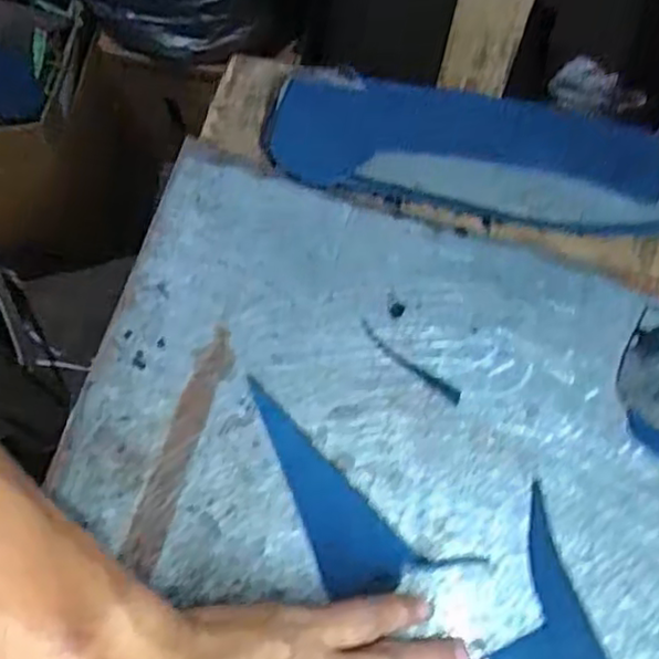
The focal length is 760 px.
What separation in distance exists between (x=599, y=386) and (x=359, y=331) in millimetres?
123

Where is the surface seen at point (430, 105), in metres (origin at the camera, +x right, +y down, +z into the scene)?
(0.056, -0.124, 0.428)

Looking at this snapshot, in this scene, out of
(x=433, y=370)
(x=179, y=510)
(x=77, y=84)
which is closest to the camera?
(x=179, y=510)

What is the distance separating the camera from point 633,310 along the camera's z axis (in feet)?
1.294

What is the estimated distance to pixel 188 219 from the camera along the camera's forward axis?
1.324ft

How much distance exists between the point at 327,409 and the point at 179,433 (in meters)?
0.072

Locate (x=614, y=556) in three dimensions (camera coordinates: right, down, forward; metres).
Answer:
(0.132, 0.105, 0.350)

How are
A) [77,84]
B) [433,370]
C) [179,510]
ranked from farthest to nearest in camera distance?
[77,84]
[433,370]
[179,510]

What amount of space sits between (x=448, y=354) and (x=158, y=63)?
1045mm

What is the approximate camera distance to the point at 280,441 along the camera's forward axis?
1.192 feet

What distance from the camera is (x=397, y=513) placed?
353mm

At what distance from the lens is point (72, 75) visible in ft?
4.308

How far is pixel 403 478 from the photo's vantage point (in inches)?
14.16

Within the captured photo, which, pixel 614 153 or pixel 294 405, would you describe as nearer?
pixel 294 405

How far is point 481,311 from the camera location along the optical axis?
0.394m

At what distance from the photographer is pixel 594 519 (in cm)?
35.6

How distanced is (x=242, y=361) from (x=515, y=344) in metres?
0.139

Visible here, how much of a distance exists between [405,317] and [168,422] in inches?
5.11

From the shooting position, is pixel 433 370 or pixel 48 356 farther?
pixel 48 356

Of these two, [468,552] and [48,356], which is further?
[48,356]

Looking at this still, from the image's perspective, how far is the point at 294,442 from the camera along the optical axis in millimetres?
364

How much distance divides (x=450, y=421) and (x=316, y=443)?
67mm

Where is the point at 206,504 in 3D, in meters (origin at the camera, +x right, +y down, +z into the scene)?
(-0.057, 0.080, 0.346)
